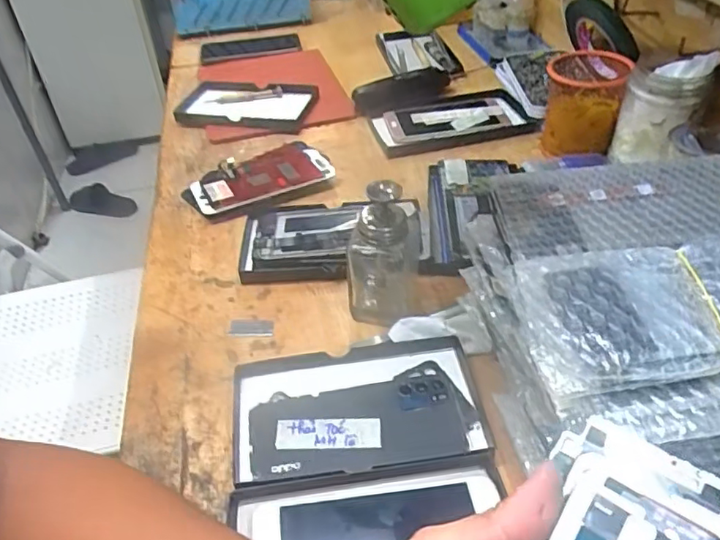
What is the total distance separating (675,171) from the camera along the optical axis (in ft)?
1.31

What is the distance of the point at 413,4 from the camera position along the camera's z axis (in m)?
0.48

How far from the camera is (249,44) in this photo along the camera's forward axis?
980 millimetres

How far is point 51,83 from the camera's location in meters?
1.76

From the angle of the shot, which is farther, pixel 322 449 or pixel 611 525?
pixel 322 449

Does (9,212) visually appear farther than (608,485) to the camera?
Yes

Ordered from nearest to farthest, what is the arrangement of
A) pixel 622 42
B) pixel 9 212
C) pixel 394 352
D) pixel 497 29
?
pixel 394 352, pixel 622 42, pixel 497 29, pixel 9 212

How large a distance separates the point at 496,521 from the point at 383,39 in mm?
855

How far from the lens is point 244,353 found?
48.3 centimetres

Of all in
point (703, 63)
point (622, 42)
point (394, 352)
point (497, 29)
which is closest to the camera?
point (394, 352)

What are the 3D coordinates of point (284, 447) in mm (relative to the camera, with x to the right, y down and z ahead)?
(-54, 126, 417)

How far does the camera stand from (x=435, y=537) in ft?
0.80

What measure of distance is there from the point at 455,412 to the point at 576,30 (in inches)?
20.51

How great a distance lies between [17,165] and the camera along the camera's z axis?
1.68 metres

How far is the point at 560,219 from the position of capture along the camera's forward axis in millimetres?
374

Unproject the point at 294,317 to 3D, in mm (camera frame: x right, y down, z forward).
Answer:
(-58, 42, 515)

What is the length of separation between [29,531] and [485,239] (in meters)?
0.32

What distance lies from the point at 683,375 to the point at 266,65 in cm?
74.5

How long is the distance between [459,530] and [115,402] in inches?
27.56

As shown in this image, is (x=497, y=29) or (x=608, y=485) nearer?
(x=608, y=485)

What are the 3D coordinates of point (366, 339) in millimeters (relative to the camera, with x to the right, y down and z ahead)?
(6, 58, 491)

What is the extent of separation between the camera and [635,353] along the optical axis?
288 millimetres

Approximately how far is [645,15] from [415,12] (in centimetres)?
31.7
